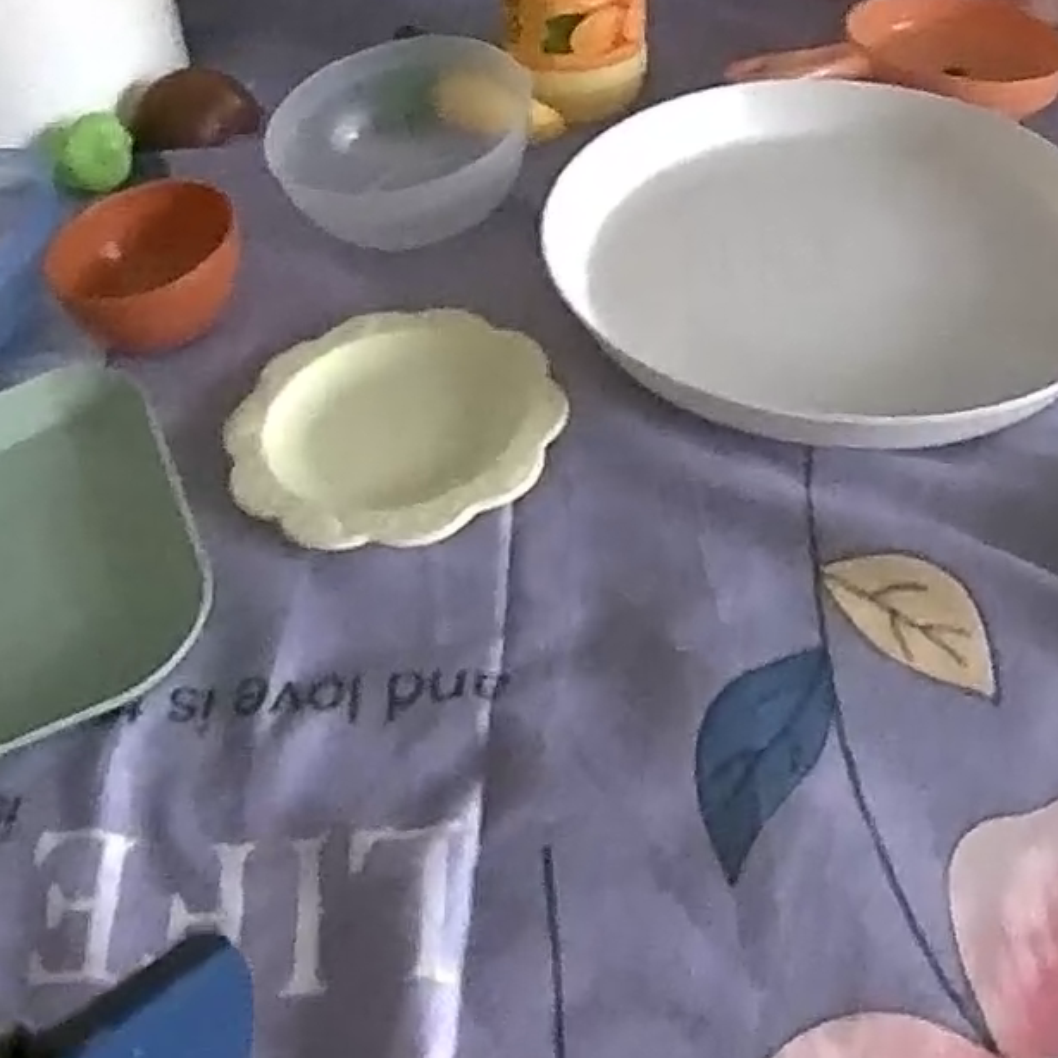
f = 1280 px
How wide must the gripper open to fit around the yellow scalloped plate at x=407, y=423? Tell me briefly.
The yellow scalloped plate at x=407, y=423: about 10.0 centimetres.

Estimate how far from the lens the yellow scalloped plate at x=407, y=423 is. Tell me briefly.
Approximately 36.3 centimetres.

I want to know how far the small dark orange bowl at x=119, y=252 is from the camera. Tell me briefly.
Close to 39.7 centimetres.

